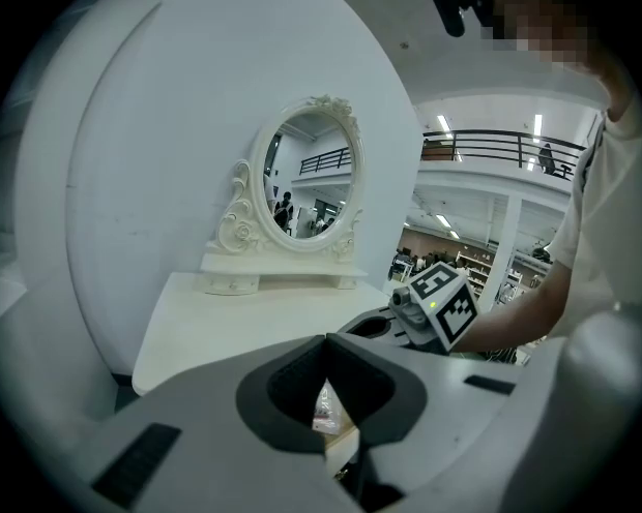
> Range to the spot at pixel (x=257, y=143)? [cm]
Roughly 44.8 centimeters from the viewpoint.
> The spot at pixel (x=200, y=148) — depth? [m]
Approximately 0.390 meters.
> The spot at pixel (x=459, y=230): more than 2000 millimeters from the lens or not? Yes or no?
yes
